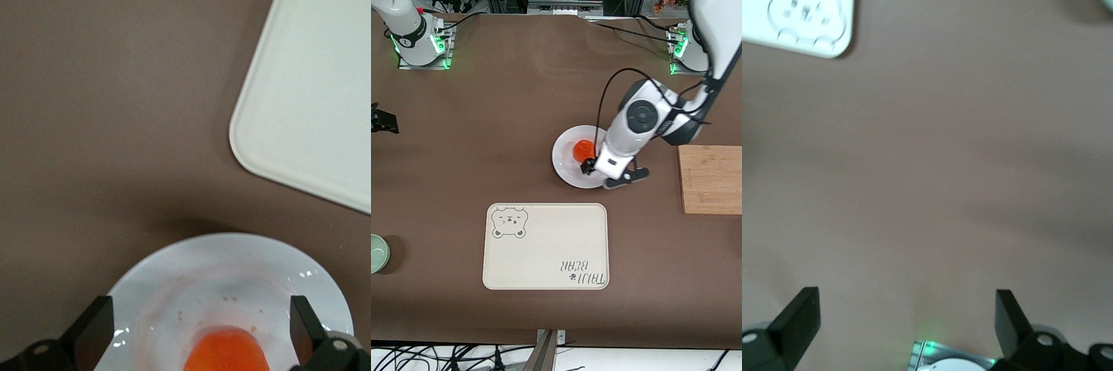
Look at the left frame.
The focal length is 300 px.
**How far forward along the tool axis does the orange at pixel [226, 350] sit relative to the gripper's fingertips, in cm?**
7.4 cm.

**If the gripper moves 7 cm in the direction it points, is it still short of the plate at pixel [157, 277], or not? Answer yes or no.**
Yes.

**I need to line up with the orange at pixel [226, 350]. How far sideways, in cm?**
1.4 cm right.

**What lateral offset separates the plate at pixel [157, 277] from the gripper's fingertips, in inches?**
1.7 in left.

